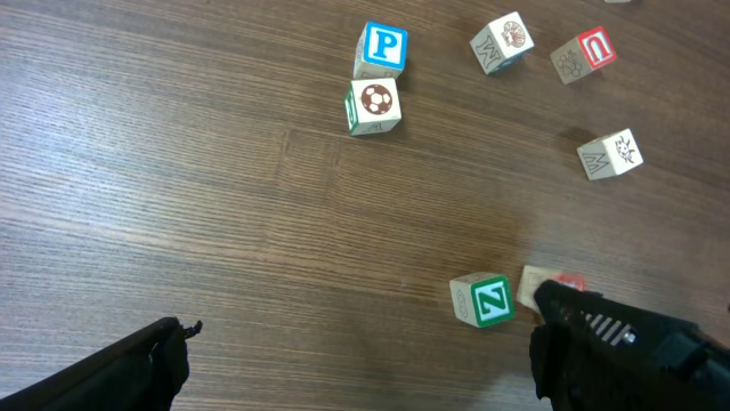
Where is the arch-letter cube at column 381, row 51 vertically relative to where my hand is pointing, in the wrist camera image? up 5.6 centimeters
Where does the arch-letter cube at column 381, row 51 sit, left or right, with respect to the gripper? right
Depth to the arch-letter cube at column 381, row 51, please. 25.1 centimeters
